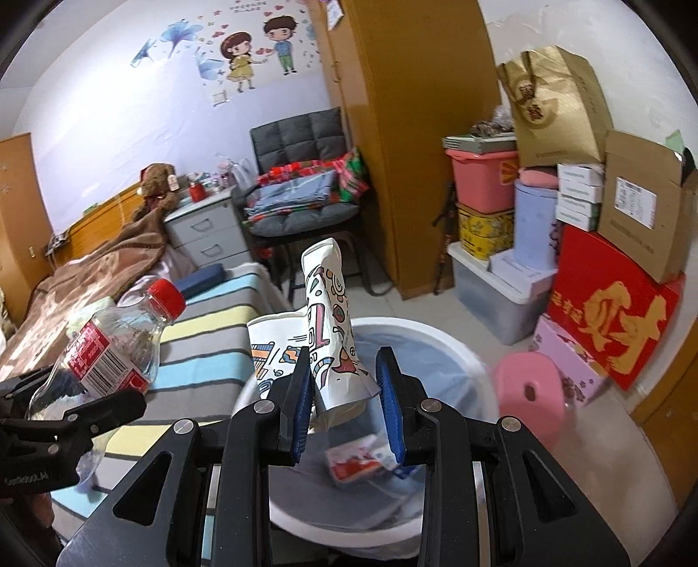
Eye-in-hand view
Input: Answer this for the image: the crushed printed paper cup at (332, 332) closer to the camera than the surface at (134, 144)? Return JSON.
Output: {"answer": true}
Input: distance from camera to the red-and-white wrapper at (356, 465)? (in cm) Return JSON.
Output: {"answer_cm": 26.6}
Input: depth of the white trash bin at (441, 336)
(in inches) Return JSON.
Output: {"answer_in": 10.0}
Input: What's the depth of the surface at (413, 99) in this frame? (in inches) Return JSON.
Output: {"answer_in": 27.1}
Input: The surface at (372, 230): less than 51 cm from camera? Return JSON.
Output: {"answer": false}
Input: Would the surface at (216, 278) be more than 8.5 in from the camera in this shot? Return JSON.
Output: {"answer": true}
